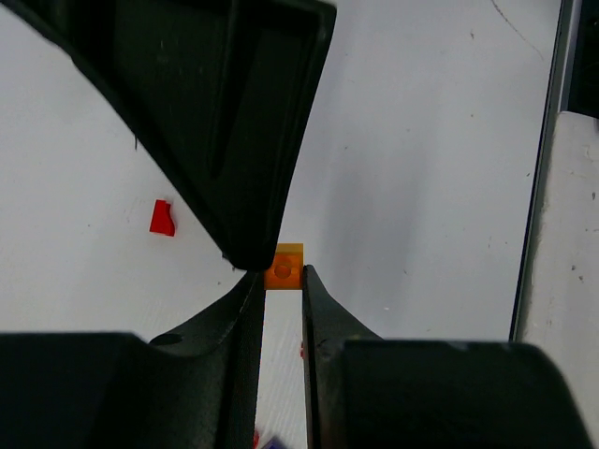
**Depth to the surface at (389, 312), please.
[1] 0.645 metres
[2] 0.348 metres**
[2] 0.348 metres

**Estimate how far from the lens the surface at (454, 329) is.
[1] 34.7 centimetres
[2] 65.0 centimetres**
[1] 34.7 centimetres

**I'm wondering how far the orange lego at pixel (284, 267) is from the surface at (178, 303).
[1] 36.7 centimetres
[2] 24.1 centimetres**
[2] 24.1 centimetres

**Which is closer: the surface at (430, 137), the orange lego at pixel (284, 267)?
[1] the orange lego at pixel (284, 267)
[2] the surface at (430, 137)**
[1] the orange lego at pixel (284, 267)

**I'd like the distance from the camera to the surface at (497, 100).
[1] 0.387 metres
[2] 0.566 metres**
[1] 0.387 metres

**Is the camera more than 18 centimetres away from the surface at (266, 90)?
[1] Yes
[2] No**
[2] No

